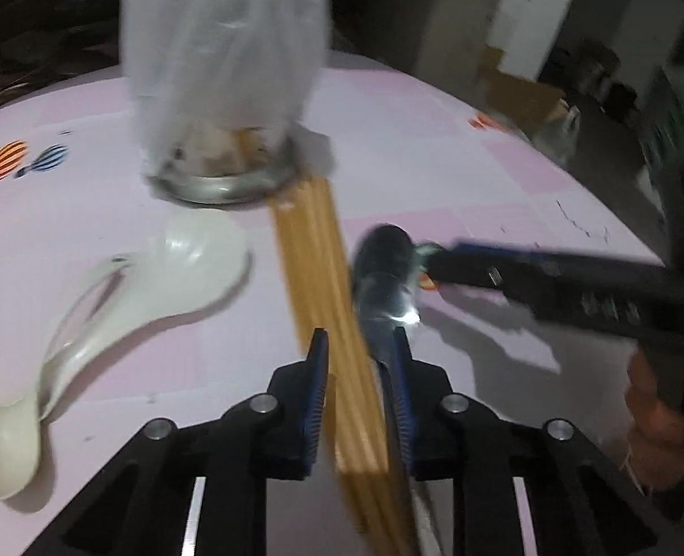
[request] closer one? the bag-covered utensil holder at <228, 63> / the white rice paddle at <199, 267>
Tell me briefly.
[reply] That would be the bag-covered utensil holder.
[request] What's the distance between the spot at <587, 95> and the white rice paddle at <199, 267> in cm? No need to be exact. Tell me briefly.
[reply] About 488 cm.
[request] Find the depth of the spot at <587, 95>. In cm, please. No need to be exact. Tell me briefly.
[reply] Approximately 312 cm.
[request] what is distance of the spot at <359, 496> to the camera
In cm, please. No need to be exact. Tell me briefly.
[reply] Estimated at 13 cm.
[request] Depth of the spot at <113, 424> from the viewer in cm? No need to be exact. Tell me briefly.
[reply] Roughly 13 cm from the viewpoint.
